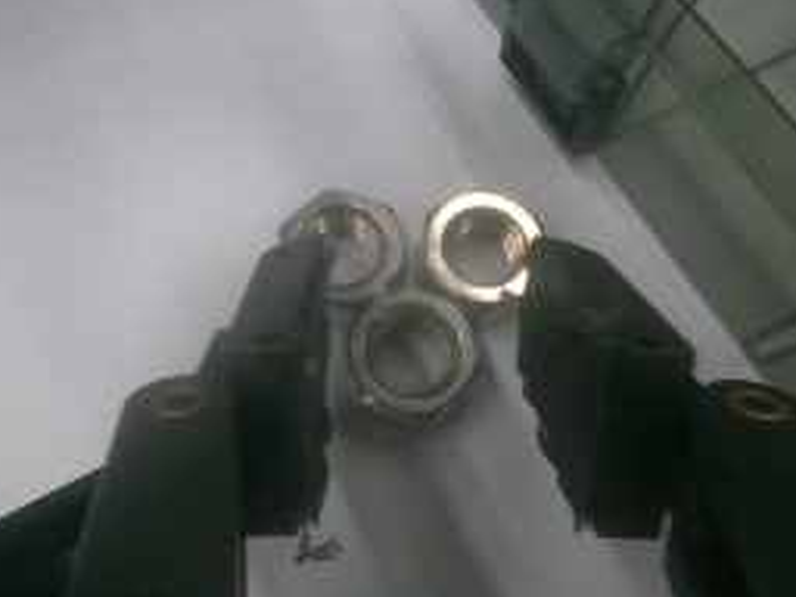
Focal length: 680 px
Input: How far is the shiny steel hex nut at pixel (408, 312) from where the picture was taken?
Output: Around 11.2 centimetres.
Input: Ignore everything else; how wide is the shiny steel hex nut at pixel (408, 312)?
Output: I'd put it at 2.1 centimetres.
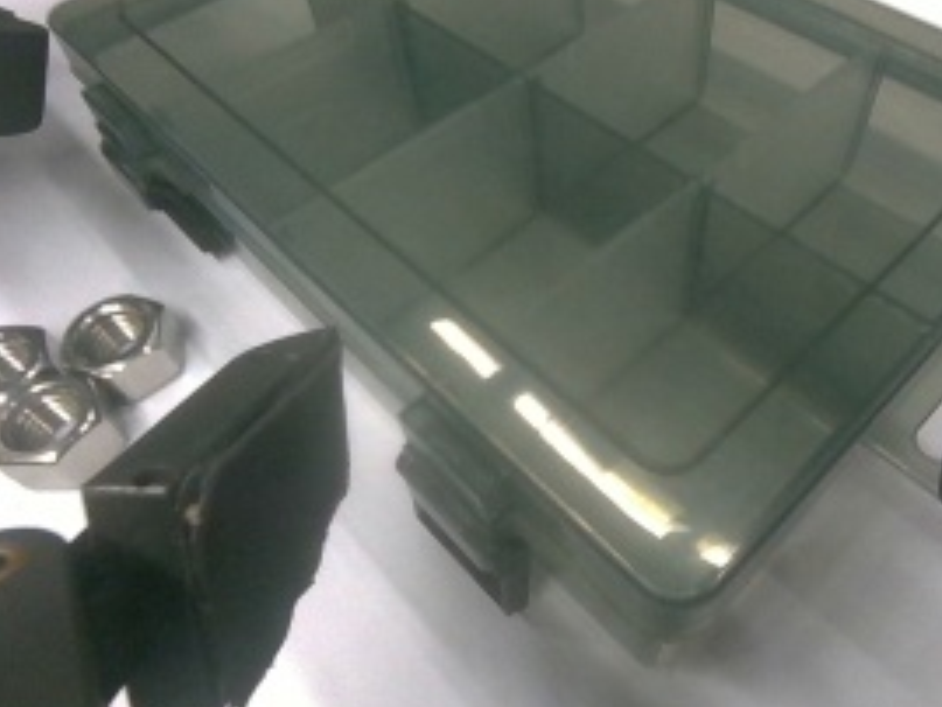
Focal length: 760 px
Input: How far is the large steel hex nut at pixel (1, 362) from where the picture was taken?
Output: Around 16.0 centimetres.
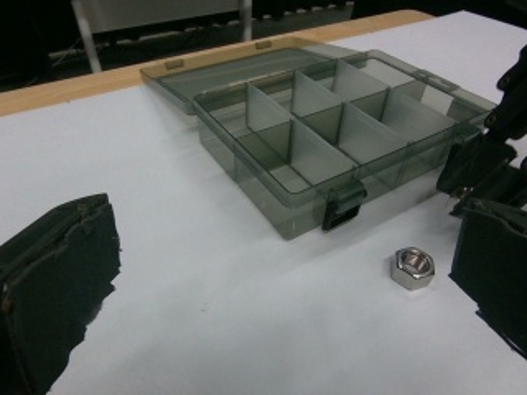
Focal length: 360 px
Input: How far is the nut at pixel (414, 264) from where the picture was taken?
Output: Around 19.9 centimetres.
